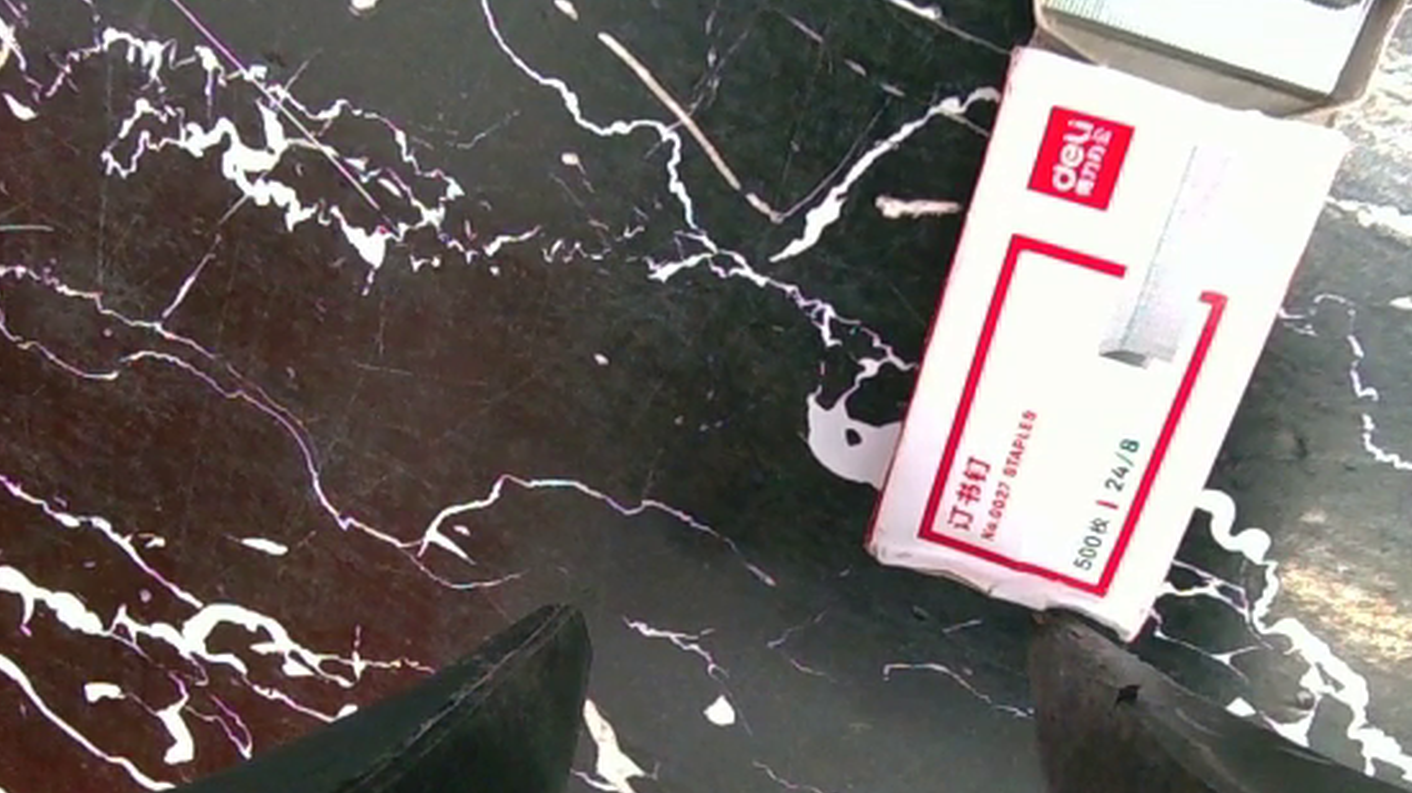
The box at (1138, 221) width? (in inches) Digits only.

1.5

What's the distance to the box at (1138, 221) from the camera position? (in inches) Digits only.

4.6

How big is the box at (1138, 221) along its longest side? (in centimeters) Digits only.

6.6

